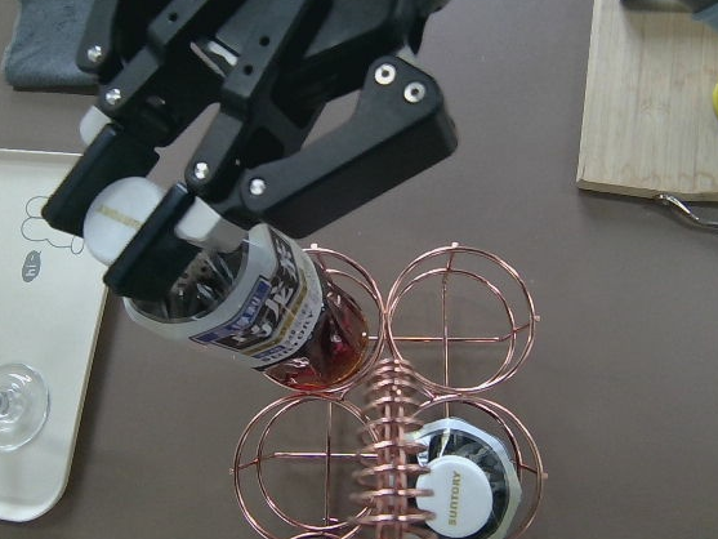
(1) I'd like to know the distance between the surface at column 703, row 57 and the surface at column 460, row 89. [cm] Reply in plain English.
Solution: The estimated distance from the surface at column 460, row 89 to the surface at column 703, row 57 is 19.6 centimetres.
(2) how far away is the surface at column 476, row 181 from the surface at column 423, row 98
[cm] Reply in plain English.
Solution: Straight-line distance, the surface at column 423, row 98 to the surface at column 476, row 181: 36.9 centimetres.
(3) farther from camera: the surface at column 423, row 98 or the surface at column 460, row 89? Reply in plain English.
Solution: Ranking the surface at column 423, row 98 and the surface at column 460, row 89 by depth, the farther comes out as the surface at column 460, row 89.
(4) Camera distance of the surface at column 578, row 228? [cm] Reply in plain English.
Solution: Along the camera's viewing axis, the surface at column 578, row 228 is 48.4 centimetres out.
(5) What's the straight distance from the surface at column 578, row 228 over to the surface at column 84, row 250? [cm] Reply in plain English.
Solution: The distance from the surface at column 578, row 228 to the surface at column 84, row 250 is 41.3 centimetres.
(6) Range to the surface at column 476, row 181? [cm] Reply in plain English.
Solution: The surface at column 476, row 181 sits 50.2 centimetres from the camera.
(7) Please tell me the depth of the surface at column 654, row 68 as seen from the camera. [cm] Reply in plain English.
Solution: The surface at column 654, row 68 is at a depth of 50.2 centimetres.
